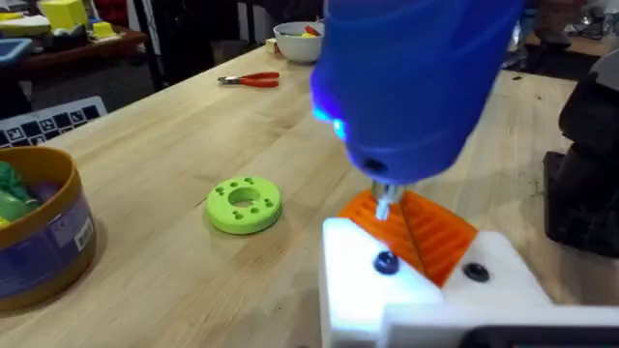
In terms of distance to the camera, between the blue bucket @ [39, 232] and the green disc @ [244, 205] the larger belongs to the green disc.
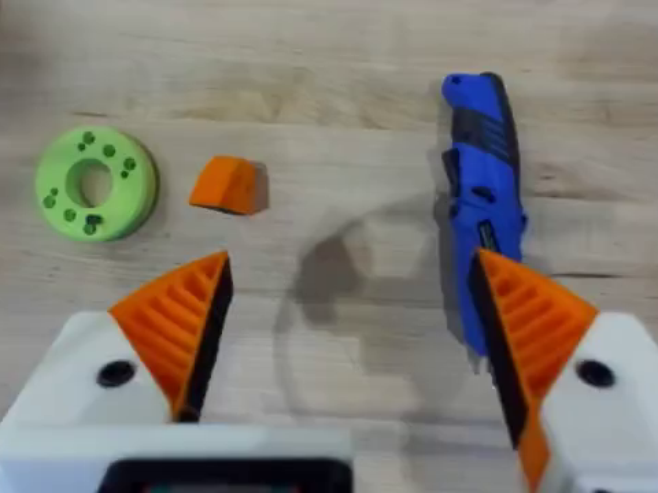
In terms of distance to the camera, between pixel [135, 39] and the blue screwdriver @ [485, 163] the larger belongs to pixel [135, 39].
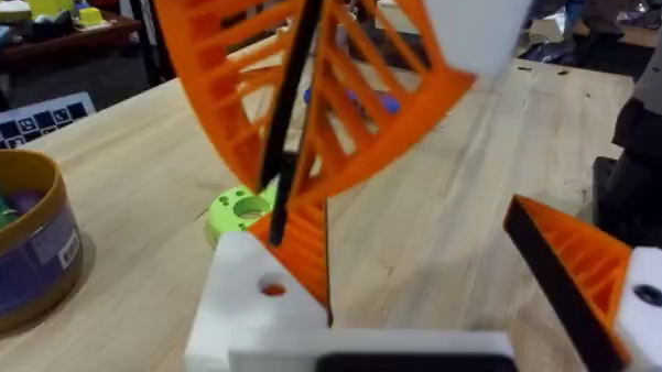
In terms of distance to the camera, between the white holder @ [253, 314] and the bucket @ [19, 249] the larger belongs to the bucket.
